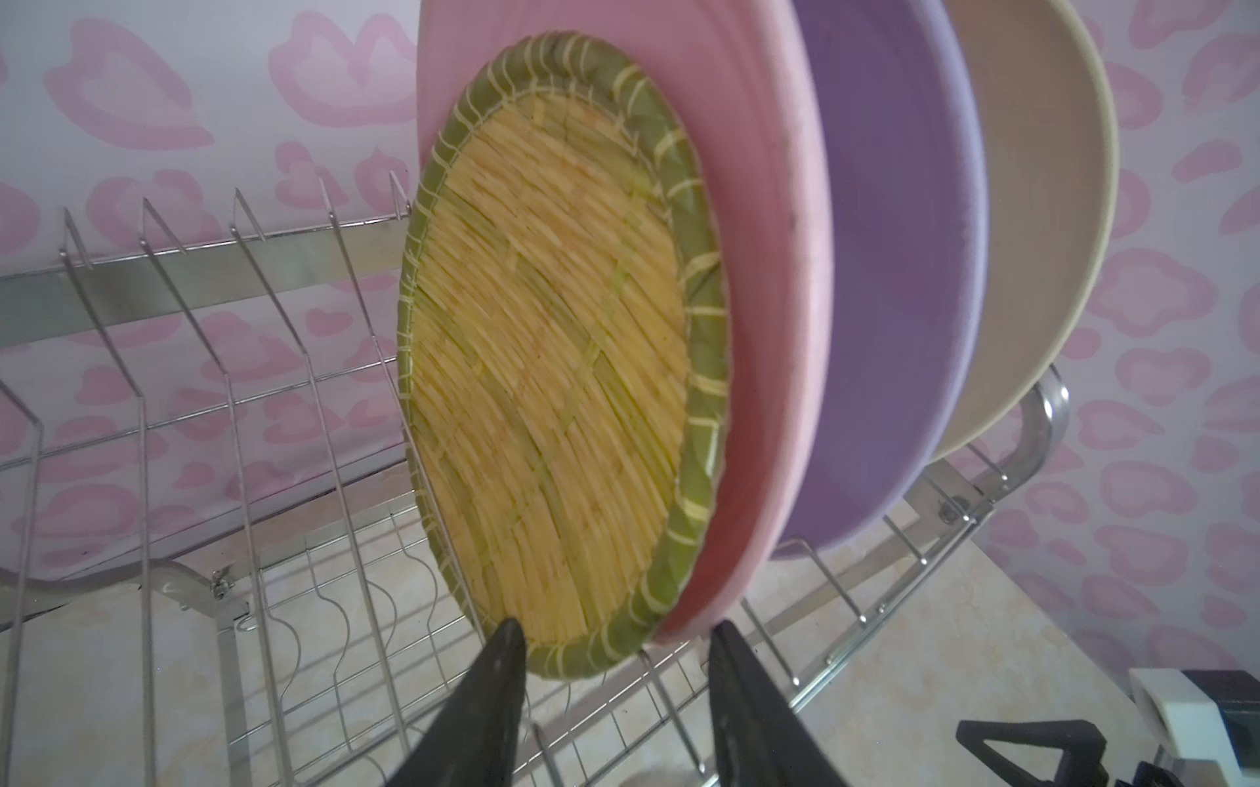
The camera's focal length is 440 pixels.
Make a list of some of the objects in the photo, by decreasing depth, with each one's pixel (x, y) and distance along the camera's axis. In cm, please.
1. woven round placemat: [563, 364]; 13.1 cm
2. beige plate: [1043, 96]; 12.6 cm

